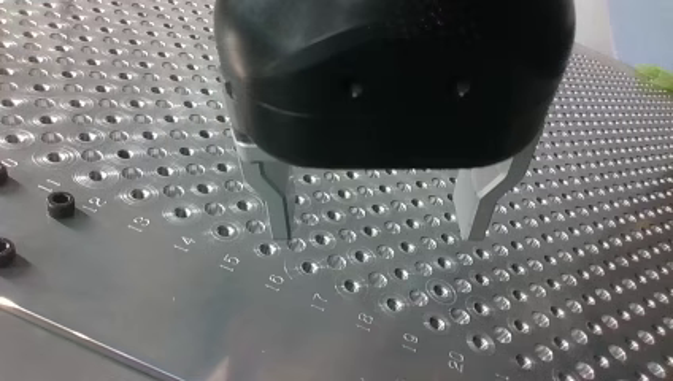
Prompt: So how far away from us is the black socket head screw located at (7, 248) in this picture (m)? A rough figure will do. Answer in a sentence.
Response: The black socket head screw located at (7, 248) appears at a camera distance of 0.17 m.

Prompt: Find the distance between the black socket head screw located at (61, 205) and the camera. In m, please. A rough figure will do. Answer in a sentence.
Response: Measured from the camera, the black socket head screw located at (61, 205) is 0.18 m away.

